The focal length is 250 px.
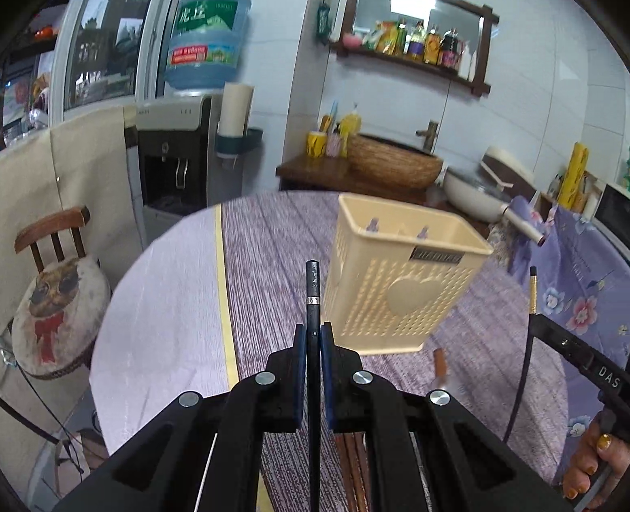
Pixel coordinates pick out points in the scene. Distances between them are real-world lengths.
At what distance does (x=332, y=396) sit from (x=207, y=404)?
0.139 ft

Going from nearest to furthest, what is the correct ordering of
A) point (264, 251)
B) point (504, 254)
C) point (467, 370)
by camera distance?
point (467, 370) → point (264, 251) → point (504, 254)

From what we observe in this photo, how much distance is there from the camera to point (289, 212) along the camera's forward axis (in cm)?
52.0

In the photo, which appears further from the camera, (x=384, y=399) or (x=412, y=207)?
(x=412, y=207)

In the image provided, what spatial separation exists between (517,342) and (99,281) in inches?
32.89

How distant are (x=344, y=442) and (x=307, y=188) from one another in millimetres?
810

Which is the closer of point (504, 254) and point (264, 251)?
point (264, 251)

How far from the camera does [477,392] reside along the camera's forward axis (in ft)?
0.73

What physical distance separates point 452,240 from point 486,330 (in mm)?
201

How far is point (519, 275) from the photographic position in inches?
25.66

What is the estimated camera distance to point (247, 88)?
577 millimetres

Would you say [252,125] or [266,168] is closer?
[252,125]

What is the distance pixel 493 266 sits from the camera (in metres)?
0.49

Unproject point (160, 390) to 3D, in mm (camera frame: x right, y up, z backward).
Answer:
(-150, -128, -179)

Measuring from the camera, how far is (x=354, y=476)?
146mm

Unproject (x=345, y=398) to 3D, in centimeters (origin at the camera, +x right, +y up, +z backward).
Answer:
(1.0, -4.6, -7.1)

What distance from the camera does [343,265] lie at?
0.20 metres

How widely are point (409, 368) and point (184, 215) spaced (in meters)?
0.81

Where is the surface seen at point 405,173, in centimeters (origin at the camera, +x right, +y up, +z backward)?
(29.8, 27.7, -75.6)

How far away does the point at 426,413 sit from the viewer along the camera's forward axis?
62 mm

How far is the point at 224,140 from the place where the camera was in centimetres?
65.5

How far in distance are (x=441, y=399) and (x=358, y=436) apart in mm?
165

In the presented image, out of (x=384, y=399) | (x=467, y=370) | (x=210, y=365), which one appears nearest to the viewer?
(x=384, y=399)
